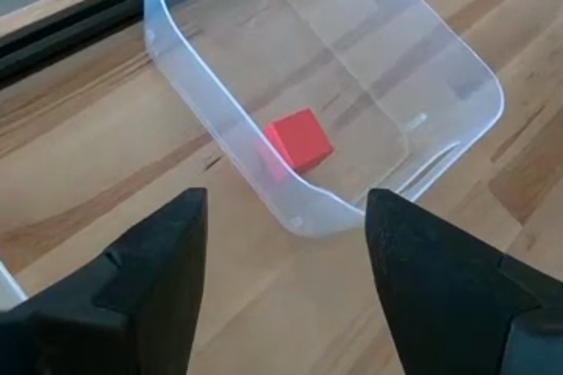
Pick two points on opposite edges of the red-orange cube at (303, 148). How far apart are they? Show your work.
True size ≈ 3.2 cm
Opposite edges: (285, 118), (313, 165)
Size in the image = √((313 − 285)² + (165 − 118)²) = 55 px
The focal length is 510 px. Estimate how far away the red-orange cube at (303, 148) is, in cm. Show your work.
Depth = focal length × true size ÷ size in the image = 510 × 3.2 ÷ 55 = 29.7 cm
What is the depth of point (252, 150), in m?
0.286
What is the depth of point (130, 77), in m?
0.325
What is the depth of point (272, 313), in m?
0.283
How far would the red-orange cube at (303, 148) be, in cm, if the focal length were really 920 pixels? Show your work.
Depth = focal length × true size ÷ size in the image = 920 × 3.2 ÷ 55 = 53.5 cm
